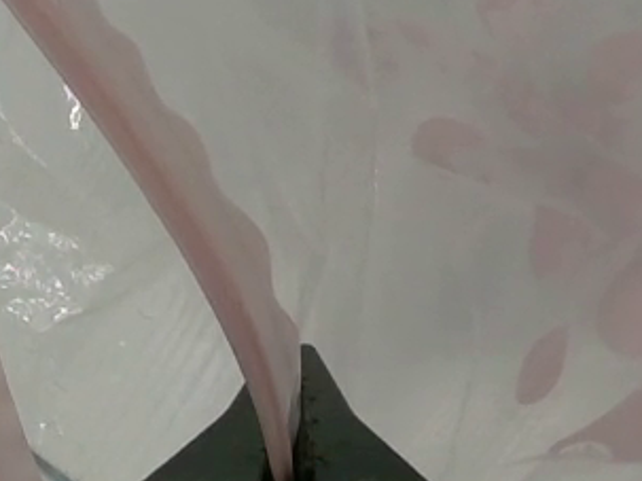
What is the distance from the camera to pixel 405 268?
31.7 centimetres

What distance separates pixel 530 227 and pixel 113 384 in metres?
0.17

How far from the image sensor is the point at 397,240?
31.8cm

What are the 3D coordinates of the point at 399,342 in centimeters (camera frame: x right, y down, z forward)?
(2.9, 3.8, 31.7)

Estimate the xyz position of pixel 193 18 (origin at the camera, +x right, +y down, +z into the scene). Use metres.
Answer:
(-0.050, -0.086, 0.321)

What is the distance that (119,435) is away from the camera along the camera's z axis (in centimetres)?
32.2

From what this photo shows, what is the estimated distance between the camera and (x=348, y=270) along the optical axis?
313 millimetres

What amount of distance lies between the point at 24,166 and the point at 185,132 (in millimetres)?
66

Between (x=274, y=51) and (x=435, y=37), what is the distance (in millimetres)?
63

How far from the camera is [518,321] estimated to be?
12.48 inches

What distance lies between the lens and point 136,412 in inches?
12.67

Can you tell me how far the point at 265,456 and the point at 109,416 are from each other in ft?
0.75

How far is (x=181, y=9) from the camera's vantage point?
0.32 m

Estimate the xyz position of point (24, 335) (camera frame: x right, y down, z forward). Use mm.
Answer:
(-117, 36, 314)

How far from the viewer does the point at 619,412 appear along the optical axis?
307 millimetres

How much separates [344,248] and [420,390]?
2.51 inches

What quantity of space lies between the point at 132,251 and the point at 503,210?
5.59 inches

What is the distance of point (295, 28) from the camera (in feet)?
1.05
